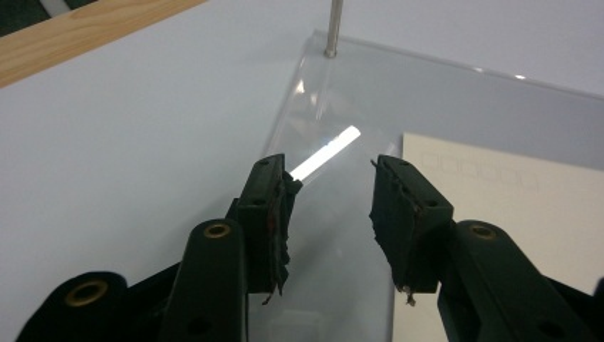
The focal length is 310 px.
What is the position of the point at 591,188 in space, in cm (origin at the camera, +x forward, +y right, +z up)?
(16.2, 15.3, -0.9)

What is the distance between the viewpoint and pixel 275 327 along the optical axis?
12.4 cm

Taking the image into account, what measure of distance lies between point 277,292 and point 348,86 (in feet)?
0.407

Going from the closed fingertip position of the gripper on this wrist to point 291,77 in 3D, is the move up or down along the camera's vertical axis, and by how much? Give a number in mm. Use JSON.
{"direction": "up", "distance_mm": 59}

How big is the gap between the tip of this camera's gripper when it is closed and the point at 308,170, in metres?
0.048

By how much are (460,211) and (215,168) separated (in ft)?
0.407

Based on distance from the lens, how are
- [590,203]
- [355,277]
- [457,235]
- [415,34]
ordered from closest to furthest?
[457,235]
[355,277]
[590,203]
[415,34]

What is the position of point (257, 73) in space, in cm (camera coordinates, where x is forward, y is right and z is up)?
(18.9, -2.7, 6.0)

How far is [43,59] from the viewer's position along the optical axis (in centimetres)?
21.1

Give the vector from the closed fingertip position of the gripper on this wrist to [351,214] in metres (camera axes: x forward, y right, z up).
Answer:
(0.037, 0.014, -0.019)

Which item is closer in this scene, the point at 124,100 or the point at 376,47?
the point at 124,100

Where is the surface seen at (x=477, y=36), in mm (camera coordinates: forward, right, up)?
(217, 124, 95)

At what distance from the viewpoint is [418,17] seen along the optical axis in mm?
223

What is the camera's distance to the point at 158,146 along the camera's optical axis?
0.162 m

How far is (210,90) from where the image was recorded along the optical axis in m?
0.181

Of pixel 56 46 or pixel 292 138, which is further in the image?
pixel 56 46

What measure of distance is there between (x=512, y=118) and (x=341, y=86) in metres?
0.103

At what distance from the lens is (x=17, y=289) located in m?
0.126

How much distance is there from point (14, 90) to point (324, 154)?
0.585 ft

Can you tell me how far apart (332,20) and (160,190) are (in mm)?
134

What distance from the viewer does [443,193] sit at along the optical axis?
0.515 ft

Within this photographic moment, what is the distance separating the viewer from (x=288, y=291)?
131 mm

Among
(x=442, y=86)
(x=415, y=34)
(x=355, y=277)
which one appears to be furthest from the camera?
(x=415, y=34)

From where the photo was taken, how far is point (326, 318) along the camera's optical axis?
12.7 cm

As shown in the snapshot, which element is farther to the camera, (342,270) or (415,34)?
(415,34)

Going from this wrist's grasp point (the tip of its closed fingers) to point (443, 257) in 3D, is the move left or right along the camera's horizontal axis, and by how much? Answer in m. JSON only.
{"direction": "right", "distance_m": 0.025}

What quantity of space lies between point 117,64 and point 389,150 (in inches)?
6.67
